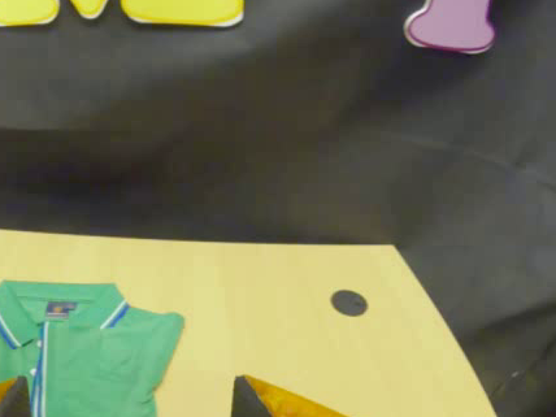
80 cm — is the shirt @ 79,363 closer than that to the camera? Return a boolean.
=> True
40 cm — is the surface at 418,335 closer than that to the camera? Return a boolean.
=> False
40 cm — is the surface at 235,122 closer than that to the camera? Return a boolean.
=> False
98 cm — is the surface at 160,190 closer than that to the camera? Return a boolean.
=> True
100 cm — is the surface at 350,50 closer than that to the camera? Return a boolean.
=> True
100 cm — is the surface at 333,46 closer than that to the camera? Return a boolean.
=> True
